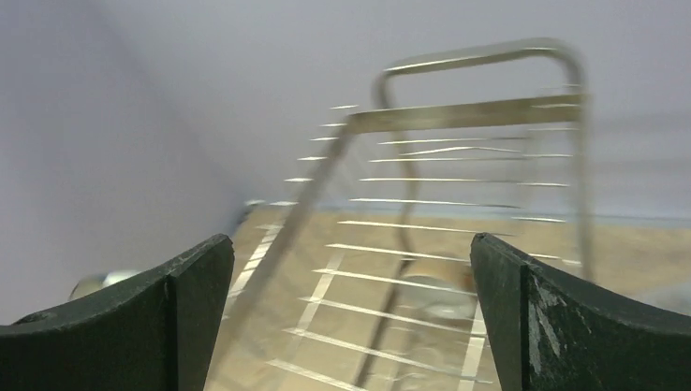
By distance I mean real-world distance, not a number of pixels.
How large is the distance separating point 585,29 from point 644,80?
0.105 metres

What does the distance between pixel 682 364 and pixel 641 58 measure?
571mm

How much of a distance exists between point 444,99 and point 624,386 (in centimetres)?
61.2

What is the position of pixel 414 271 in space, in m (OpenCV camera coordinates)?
(0.096, 0.106, 0.563)

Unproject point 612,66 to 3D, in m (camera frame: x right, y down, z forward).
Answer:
(0.342, -0.165, 0.508)

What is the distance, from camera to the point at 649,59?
1.584 ft

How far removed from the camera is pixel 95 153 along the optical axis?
78.8 centimetres

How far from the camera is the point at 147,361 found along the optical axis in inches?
3.53

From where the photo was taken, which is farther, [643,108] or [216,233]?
[216,233]

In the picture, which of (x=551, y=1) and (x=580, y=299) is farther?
(x=551, y=1)

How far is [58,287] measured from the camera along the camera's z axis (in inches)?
28.92

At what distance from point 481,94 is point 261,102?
421 mm

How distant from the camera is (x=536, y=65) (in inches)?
21.50

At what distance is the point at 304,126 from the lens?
31.93 inches

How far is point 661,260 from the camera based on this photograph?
1.896 feet

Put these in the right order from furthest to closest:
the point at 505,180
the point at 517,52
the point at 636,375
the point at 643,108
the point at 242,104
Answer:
the point at 242,104
the point at 505,180
the point at 643,108
the point at 517,52
the point at 636,375

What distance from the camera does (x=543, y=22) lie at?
0.500 metres

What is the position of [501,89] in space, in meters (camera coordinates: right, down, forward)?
(0.230, -0.156, 0.592)

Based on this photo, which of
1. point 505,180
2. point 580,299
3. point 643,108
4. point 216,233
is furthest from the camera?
point 216,233

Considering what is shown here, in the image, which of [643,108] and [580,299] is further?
[643,108]

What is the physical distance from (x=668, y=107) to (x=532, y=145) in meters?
0.179

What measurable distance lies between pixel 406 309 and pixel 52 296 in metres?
0.626

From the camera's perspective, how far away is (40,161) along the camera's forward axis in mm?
711
